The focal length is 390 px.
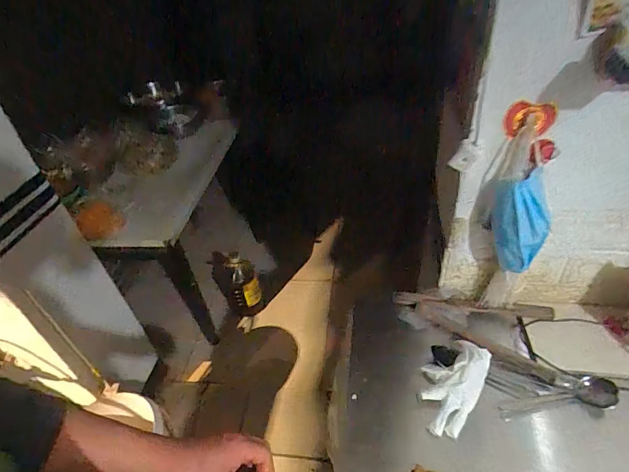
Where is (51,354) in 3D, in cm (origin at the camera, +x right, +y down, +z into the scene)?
(-73.9, 33.4, 110.7)

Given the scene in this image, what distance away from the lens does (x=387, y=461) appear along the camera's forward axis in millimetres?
556

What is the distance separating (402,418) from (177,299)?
144.1 centimetres

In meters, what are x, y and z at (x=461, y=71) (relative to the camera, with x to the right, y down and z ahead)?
(0.207, -0.231, 0.552)

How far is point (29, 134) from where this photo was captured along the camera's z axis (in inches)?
46.61

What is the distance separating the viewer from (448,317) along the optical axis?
71.7 cm

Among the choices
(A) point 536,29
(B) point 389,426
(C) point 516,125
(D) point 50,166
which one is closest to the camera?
(A) point 536,29

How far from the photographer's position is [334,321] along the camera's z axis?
1834mm

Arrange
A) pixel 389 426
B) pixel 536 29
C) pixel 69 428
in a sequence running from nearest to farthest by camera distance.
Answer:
1. pixel 69 428
2. pixel 536 29
3. pixel 389 426

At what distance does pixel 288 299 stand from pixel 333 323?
0.799ft

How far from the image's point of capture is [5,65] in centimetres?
106.0

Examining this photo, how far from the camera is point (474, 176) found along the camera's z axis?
602 millimetres

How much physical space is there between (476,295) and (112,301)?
1.35 m

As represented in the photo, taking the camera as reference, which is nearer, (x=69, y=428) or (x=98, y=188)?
(x=69, y=428)

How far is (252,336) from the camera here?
1845mm

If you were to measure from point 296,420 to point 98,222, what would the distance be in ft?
3.39

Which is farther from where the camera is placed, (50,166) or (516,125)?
(50,166)

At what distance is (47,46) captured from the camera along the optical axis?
1.03m

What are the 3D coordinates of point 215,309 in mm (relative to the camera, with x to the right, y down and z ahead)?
(-459, 344, 1827)

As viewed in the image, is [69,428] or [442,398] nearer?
[69,428]

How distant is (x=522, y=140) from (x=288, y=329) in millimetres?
1494

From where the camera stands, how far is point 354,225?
6.001 ft

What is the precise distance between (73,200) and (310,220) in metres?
0.92
